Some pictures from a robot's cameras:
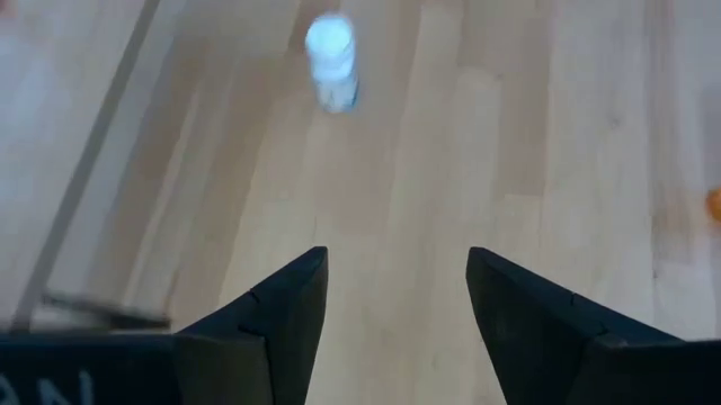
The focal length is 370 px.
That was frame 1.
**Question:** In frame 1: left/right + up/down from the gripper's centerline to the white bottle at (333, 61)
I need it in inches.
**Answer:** left: 1.5, up: 2.6

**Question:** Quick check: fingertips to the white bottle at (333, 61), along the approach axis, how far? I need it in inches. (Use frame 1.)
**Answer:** 9.3

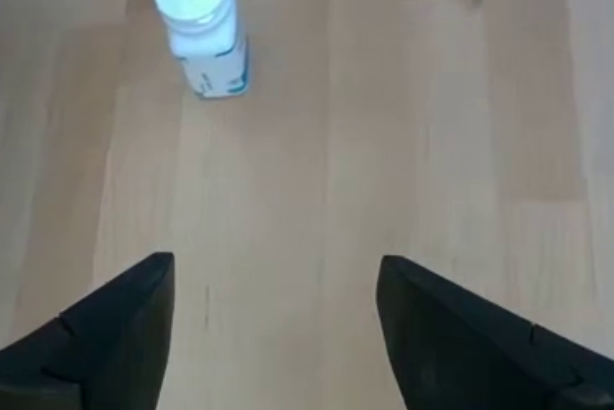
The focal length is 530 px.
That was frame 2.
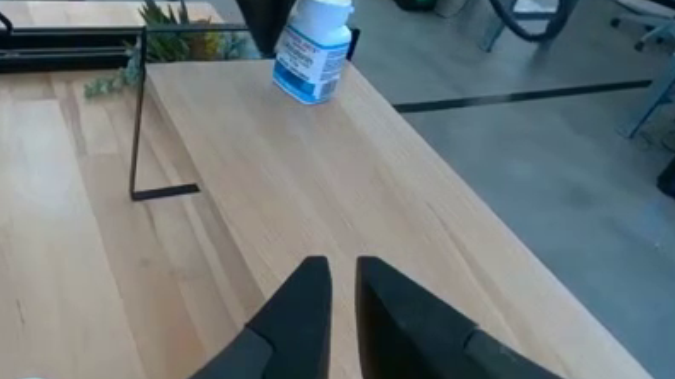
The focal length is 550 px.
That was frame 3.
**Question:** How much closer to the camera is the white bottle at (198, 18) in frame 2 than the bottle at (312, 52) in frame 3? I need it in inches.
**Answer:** 6.5

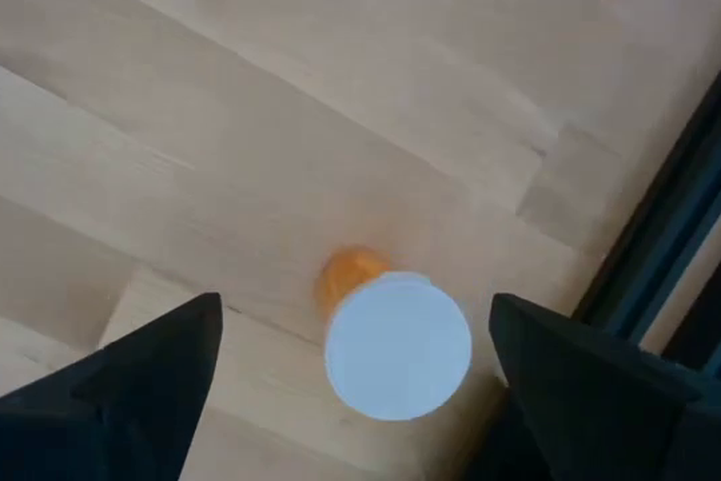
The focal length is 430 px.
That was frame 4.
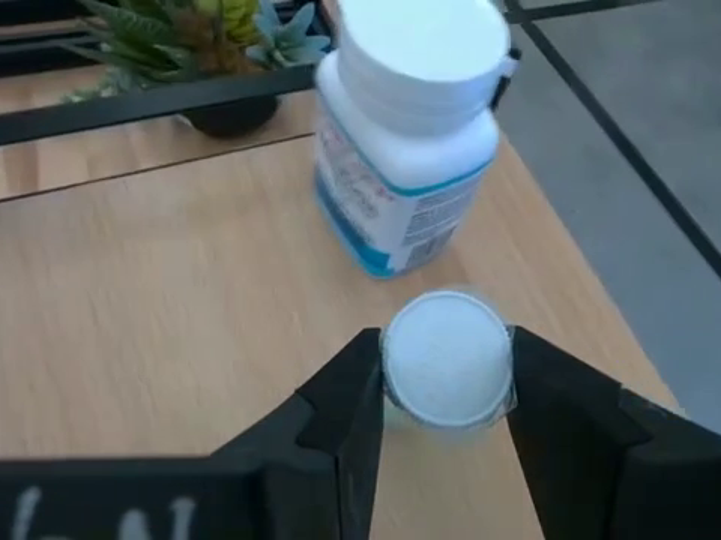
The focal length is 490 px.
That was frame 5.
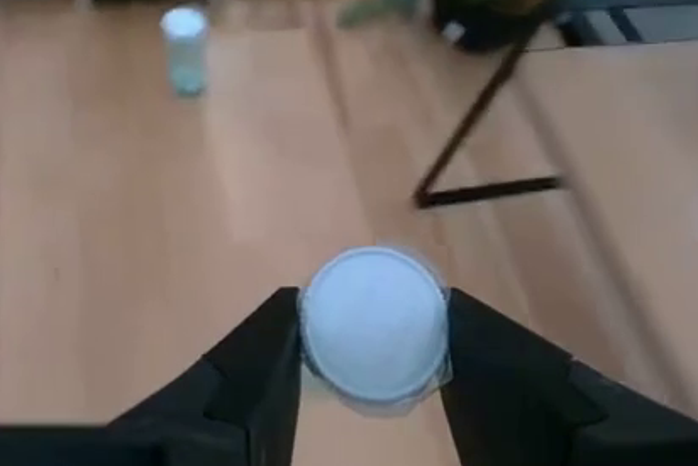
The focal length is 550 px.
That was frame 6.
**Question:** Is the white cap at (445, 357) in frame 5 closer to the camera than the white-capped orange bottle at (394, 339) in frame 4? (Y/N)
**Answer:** Y

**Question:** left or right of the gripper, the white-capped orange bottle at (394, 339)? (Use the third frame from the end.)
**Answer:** right

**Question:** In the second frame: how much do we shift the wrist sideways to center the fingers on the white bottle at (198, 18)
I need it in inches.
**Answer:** left: 1.1

